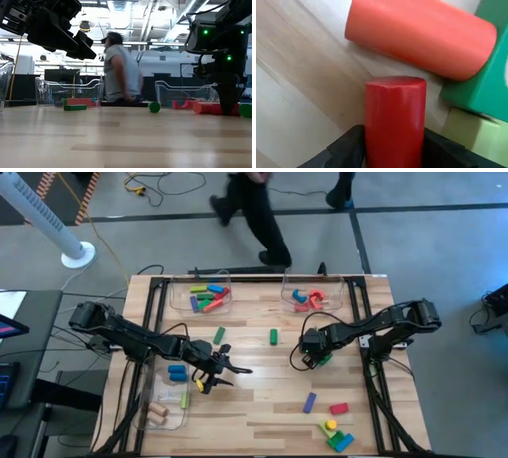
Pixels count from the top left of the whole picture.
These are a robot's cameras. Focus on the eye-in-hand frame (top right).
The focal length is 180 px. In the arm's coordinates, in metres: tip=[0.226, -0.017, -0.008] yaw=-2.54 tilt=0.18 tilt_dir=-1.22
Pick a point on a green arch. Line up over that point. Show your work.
Green arch: at (503, 61)
Going straight down, the gripper lands at: (390, 132)
Offset right in the picture ≈ 0.045 m
Offset up in the picture ≈ 0.042 m
Picture right, in the arm's axes = (cos(yaw), sin(yaw)) = (cos(-2.54), sin(-2.54)) = (-0.824, -0.566)
Picture up, in the arm's axes = (-sin(yaw), cos(yaw)) = (0.566, -0.824)
Move = offset right × picture right + offset up × picture up = 0.045 × (-0.824, -0.566) + 0.042 × (0.566, -0.824) = (-0.013, -0.060) m
New position = tip + move = (0.226, -0.017) + (-0.013, -0.060) = (0.213, -0.077) m
Distance to move = √((-0.013)² + (-0.060)²) = 0.061 m
Lined up to begin with (within 0.02 m)? 0.061 ≥ 0.02, so no
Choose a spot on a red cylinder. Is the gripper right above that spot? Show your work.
Red cylinder: at (394, 129)
Going straight down, the gripper lands at: (390, 132)
Offset right in the picture ≈ -0.003 m
Offset up in the picture ≈ 0.012 m
Picture right, in the arm's axes = (cos(yaw), sin(yaw)) = (cos(-2.54), sin(-2.54)) = (-0.824, -0.566)
Picture up, in the arm's axes = (-sin(yaw), cos(yaw)) = (0.566, -0.824)
Move = offset right × picture right + offset up × picture up = -0.003 × (-0.824, -0.566) + 0.012 × (0.566, -0.824) = (0.009, -0.008) m
New position = tip + move = (0.226, -0.017) + (0.009, -0.008) = (0.235, -0.025) m
Distance to move = √(0.009² + (-0.008)²) = 0.012 m
Lined up (within 0.02 m)? 0.012 < 0.02, so yes
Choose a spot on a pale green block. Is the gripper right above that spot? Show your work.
Pale green block: at (496, 142)
Going straight down, the gripper lands at: (390, 132)
Offset right in the picture ≈ 0.048 m
Offset up in the picture ≈ 0.003 m
Picture right, in the arm's axes = (cos(yaw), sin(yaw)) = (cos(-2.54), sin(-2.54)) = (-0.824, -0.566)
Picture up, in the arm's axes = (-sin(yaw), cos(yaw)) = (0.566, -0.824)
Move = offset right × picture right + offset up × picture up = 0.048 × (-0.824, -0.566) + 0.003 × (0.566, -0.824) = (-0.038, -0.030) m
New position = tip + move = (0.226, -0.017) + (-0.038, -0.030) = (0.188, -0.047) m
Distance to move = √((-0.038)² + (-0.030)²) = 0.048 m
Lined up (within 0.02 m)? 0.048 ≥ 0.02, so no
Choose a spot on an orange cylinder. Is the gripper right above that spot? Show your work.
Orange cylinder: at (421, 36)
Going straight down, the gripper lands at: (390, 132)
Offset right in the picture ≈ 0.008 m
Offset up in the picture ≈ 0.051 m
Picture right, in the arm's axes = (cos(yaw), sin(yaw)) = (cos(-2.54), sin(-2.54)) = (-0.824, -0.566)
Picture up, in the arm's axes = (-sin(yaw), cos(yaw)) = (0.566, -0.824)
Move = offset right × picture right + offset up × picture up = 0.008 × (-0.824, -0.566) + 0.051 × (0.566, -0.824) = (0.022, -0.047) m
New position = tip + move = (0.226, -0.017) + (0.022, -0.047) = (0.248, -0.064) m
Distance to move = √(0.022² + (-0.047)²) = 0.052 m
Lined up (within 0.02 m)? 0.052 ≥ 0.02, so no
